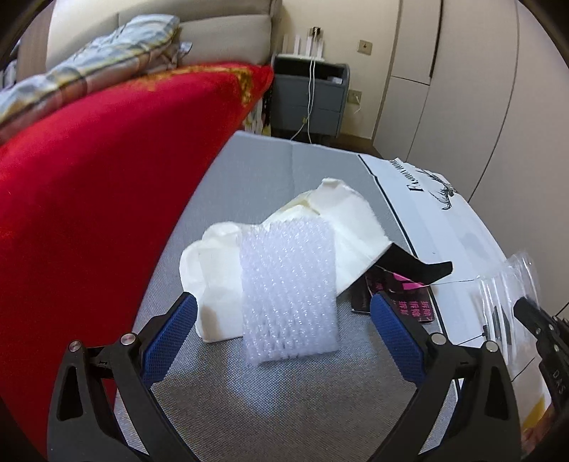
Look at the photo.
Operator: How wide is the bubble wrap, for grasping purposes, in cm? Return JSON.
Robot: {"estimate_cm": 6}
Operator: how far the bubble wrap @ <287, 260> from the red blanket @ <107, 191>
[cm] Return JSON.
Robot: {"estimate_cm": 13}
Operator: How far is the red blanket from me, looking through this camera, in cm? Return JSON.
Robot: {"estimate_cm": 11}
